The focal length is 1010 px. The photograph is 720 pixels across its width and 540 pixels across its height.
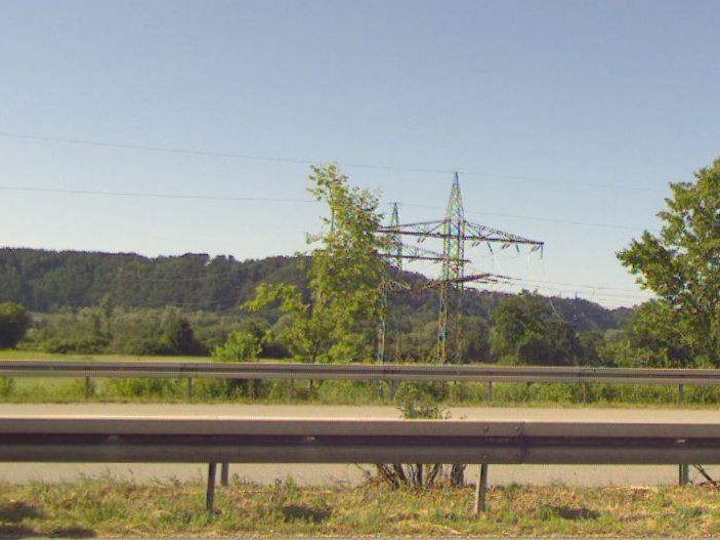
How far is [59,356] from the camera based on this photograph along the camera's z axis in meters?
20.1

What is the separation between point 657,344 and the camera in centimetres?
2782

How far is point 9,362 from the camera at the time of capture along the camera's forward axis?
65.8ft

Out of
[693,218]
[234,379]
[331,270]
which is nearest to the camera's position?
[234,379]

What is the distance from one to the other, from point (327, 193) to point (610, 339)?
9.71 meters

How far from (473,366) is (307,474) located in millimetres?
10918

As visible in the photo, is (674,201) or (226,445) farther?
(674,201)

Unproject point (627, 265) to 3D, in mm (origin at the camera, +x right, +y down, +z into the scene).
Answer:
(7449, -117, 27561)

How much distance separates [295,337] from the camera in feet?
84.3

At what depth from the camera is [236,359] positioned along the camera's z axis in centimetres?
2017

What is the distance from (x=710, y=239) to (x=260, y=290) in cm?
1362

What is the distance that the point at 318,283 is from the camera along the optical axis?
84.6 feet

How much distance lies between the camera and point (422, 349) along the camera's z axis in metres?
23.6

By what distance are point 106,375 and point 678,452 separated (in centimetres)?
1843

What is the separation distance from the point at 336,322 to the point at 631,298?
9.23m

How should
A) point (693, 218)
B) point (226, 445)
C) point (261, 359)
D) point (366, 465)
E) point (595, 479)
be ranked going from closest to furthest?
point (226, 445) < point (366, 465) < point (595, 479) < point (261, 359) < point (693, 218)

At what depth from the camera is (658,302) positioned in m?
27.5

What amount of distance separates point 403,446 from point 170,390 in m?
13.8

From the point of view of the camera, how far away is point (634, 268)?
27.2 m

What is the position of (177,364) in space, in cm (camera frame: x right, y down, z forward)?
(-355, 179, 2011)

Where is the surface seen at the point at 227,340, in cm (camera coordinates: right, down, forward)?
(-297, 157, 2326)

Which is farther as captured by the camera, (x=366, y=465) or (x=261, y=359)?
(x=261, y=359)
